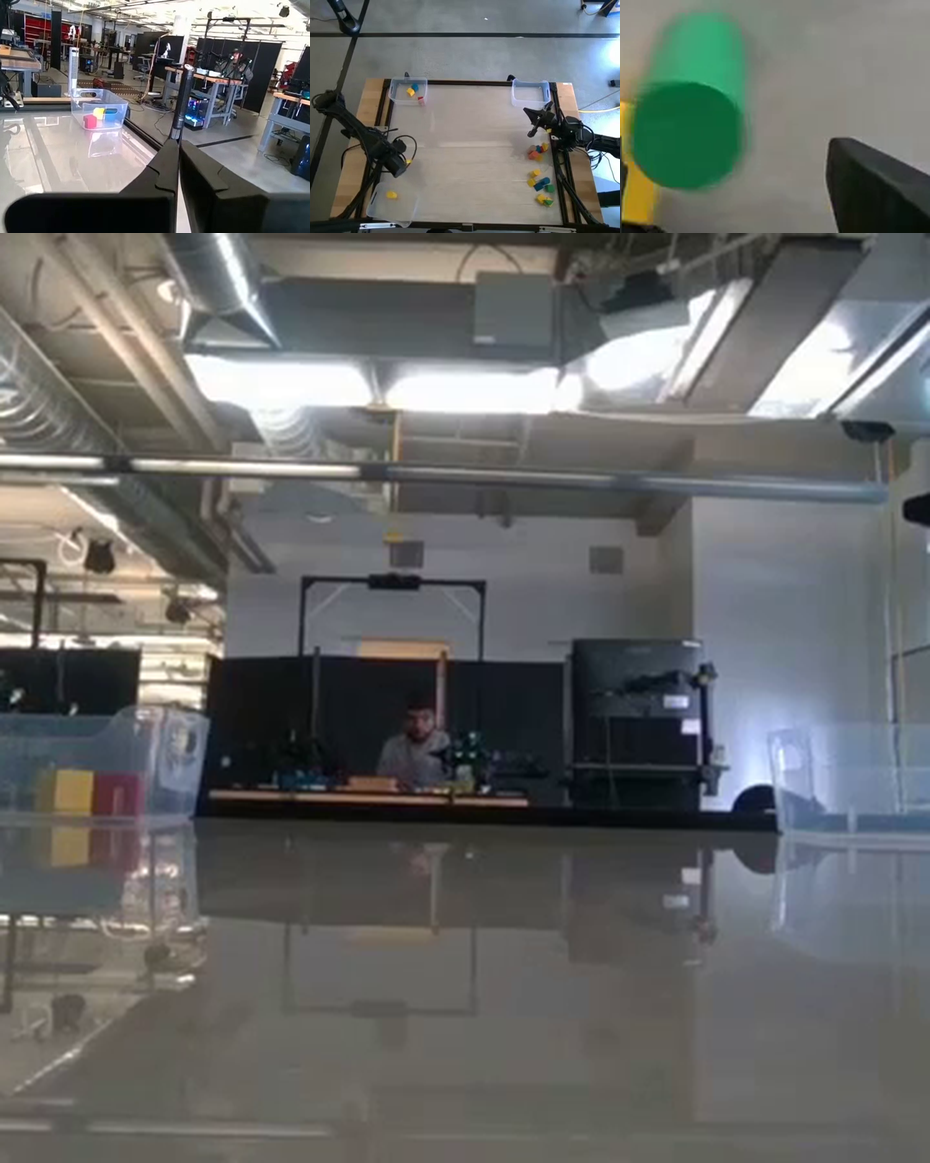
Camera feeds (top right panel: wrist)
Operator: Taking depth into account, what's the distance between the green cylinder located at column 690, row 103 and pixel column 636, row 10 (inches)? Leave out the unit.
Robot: 2.5
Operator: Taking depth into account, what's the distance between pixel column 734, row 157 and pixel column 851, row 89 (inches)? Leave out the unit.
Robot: 2.9
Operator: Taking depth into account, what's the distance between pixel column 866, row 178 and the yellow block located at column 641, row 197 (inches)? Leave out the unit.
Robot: 3.7
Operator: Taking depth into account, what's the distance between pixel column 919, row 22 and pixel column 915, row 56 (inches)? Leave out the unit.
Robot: 0.5
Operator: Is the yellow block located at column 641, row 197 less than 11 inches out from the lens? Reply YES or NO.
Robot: YES
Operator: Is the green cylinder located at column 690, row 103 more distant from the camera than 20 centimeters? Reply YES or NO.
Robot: NO
